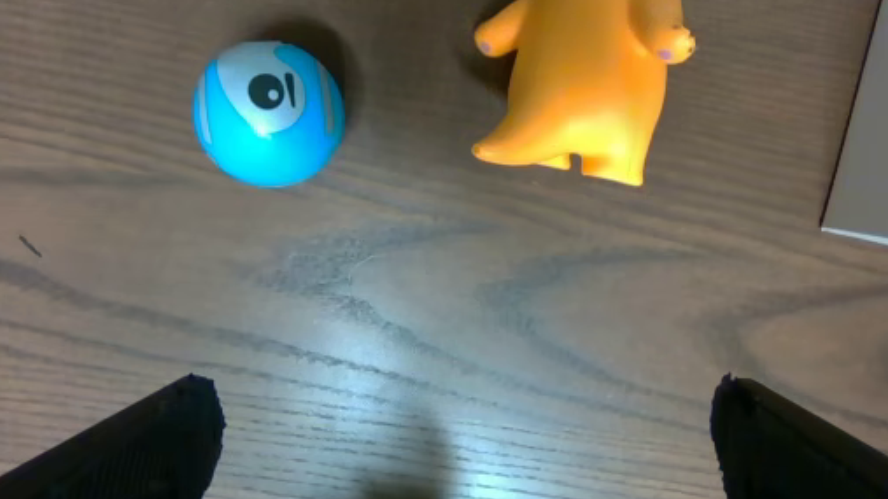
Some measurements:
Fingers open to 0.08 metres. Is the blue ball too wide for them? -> no
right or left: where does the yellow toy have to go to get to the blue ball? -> left
